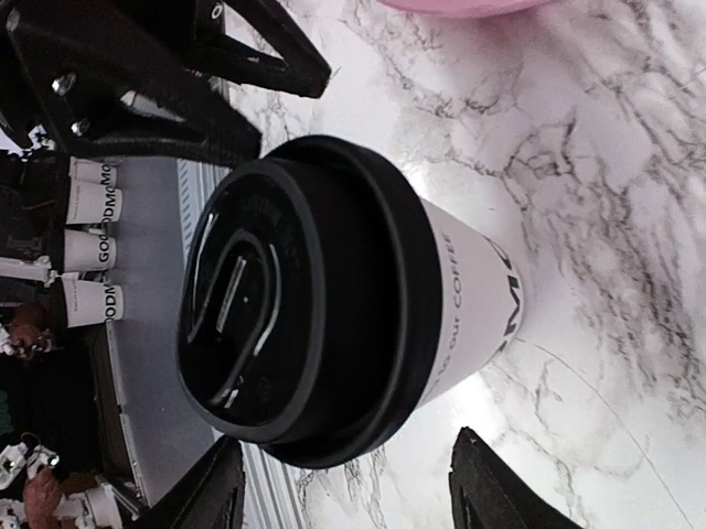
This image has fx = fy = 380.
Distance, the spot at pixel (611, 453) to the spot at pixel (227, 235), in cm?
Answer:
roughly 18 cm
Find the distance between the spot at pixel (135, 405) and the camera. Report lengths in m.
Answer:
roughly 0.54 m
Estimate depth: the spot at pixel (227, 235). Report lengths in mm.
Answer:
roughly 97 mm
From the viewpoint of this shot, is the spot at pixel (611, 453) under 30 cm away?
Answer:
yes
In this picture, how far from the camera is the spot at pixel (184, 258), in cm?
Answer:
roughly 40 cm
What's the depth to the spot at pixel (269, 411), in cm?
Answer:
roughly 8 cm
